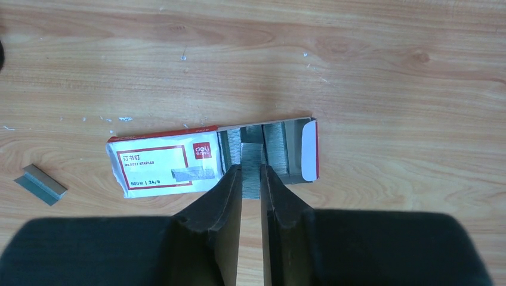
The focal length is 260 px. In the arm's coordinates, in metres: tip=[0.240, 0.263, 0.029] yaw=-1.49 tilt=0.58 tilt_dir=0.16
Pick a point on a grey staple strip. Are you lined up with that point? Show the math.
Grey staple strip: at (253, 161)
Going straight down, the gripper lands at: (243, 161)
Gap right in the image ~ 0.008 m
Gap up in the image ~ 0.006 m
Image right, in the arm's axes = (cos(yaw), sin(yaw)) = (cos(-1.49), sin(-1.49)) = (0.081, -0.997)
Image up, in the arm's axes = (-sin(yaw), cos(yaw)) = (0.997, 0.081)
Move = gap right * image right + gap up * image up = 0.008 * (0.081, -0.997) + 0.006 * (0.997, 0.081) = (0.007, -0.007) m
Goal = tip + move = (0.240, 0.263) + (0.007, -0.007) = (0.247, 0.256) m
Length of the move = sqrt(0.007**2 + (-0.007)**2) = 0.010 m
Lined up (within 0.02 m)? 0.010 < 0.02, so yes
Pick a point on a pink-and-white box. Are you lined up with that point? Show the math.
Pink-and-white box: at (162, 167)
Going straight down, the gripper lands at: (243, 161)
Gap right in the image ~ -0.048 m
Gap up in the image ~ 0.002 m
Image right, in the arm's axes = (cos(yaw), sin(yaw)) = (cos(-1.49), sin(-1.49)) = (0.081, -0.997)
Image up, in the arm's axes = (-sin(yaw), cos(yaw)) = (0.997, 0.081)
Move = gap right * image right + gap up * image up = -0.048 * (0.081, -0.997) + 0.002 * (0.997, 0.081) = (-0.002, 0.048) m
Goal = tip + move = (0.240, 0.263) + (-0.002, 0.048) = (0.238, 0.311) m
Length of the move = sqrt((-0.002)**2 + 0.048**2) = 0.048 m
Lined up (within 0.02 m)? 0.048 >= 0.02, so no
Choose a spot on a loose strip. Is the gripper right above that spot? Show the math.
Loose strip: at (41, 184)
Going straight down, the gripper lands at: (243, 161)
Gap right in the image ~ -0.137 m
Gap up in the image ~ -0.015 m
Image right, in the arm's axes = (cos(yaw), sin(yaw)) = (cos(-1.49), sin(-1.49)) = (0.081, -0.997)
Image up, in the arm's axes = (-sin(yaw), cos(yaw)) = (0.997, 0.081)
Move = gap right * image right + gap up * image up = -0.137 * (0.081, -0.997) + (-0.015) * (0.997, 0.081) = (-0.026, 0.135) m
Goal = tip + move = (0.240, 0.263) + (-0.026, 0.135) = (0.214, 0.398) m
Length of the move = sqrt((-0.026)**2 + 0.135**2) = 0.137 m
Lined up (within 0.02 m)? 0.137 >= 0.02, so no
